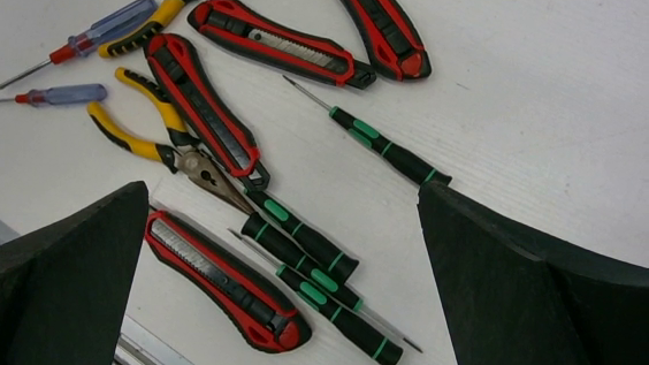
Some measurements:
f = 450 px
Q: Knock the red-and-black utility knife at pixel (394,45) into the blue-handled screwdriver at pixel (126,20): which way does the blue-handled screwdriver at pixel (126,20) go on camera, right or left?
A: left
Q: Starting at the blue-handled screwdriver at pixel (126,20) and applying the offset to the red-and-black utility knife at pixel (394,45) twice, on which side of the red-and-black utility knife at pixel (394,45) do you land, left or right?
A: right
